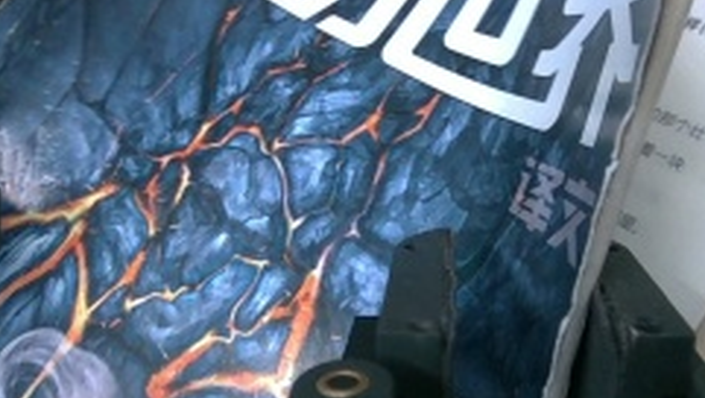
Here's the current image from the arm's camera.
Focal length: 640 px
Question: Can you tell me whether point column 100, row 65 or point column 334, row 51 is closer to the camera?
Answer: Should be point column 334, row 51.

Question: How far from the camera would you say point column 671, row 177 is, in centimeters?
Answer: 11.6cm, roughly.

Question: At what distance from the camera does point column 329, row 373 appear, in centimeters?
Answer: That's 7.0cm.

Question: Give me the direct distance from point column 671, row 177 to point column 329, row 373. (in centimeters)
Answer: Just about 8.3cm.

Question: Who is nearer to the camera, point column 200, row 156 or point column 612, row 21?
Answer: Looks like point column 612, row 21.

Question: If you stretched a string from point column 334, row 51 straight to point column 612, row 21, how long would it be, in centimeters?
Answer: Around 6.8cm, point to point.

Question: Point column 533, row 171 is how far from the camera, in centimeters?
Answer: It's roughly 9.3cm from the lens.

